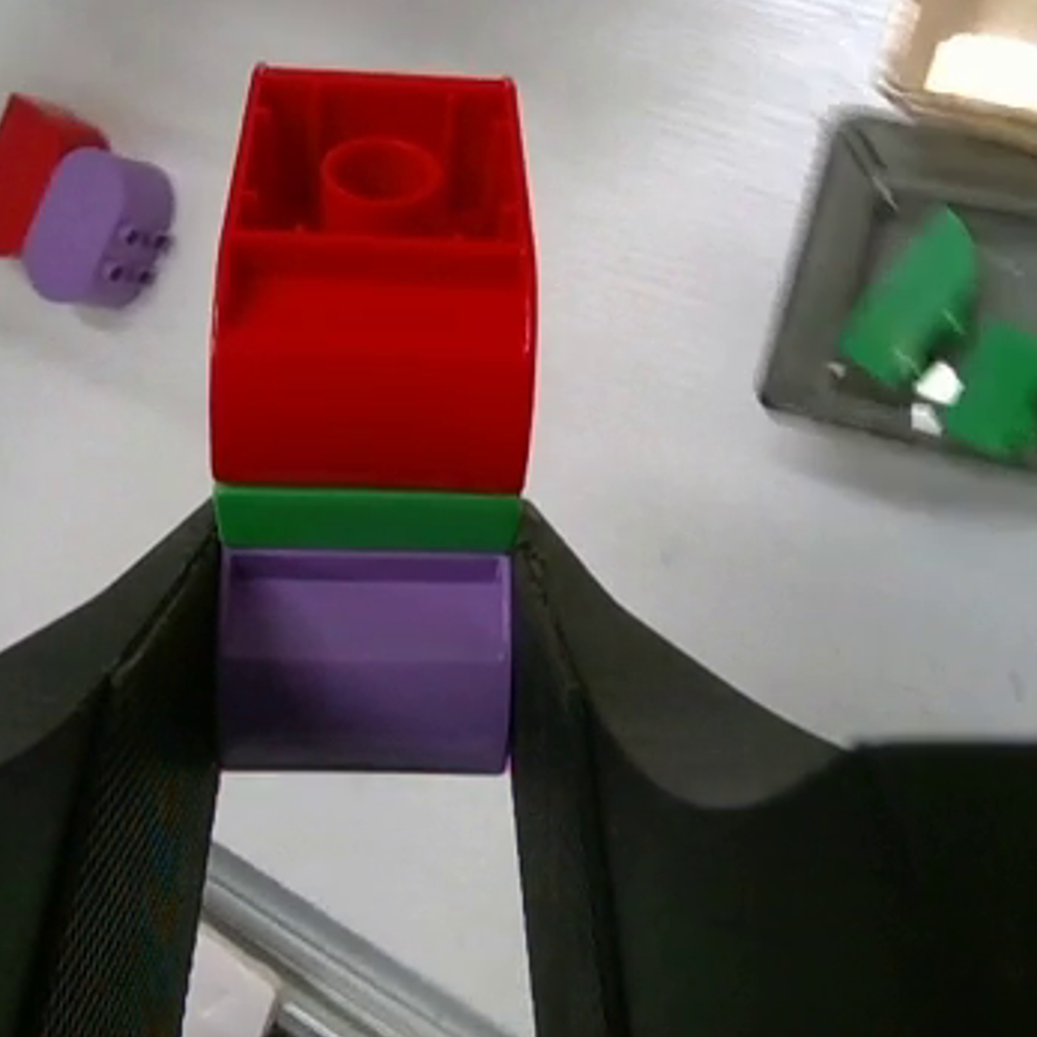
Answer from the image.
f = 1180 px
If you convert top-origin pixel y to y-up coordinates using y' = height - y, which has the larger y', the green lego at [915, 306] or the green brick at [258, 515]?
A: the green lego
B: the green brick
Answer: A
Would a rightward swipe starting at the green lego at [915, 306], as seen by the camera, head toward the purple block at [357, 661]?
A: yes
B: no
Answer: B
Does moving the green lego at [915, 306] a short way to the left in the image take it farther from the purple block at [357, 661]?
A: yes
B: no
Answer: B
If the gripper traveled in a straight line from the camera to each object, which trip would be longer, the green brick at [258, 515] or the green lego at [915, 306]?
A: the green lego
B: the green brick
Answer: A
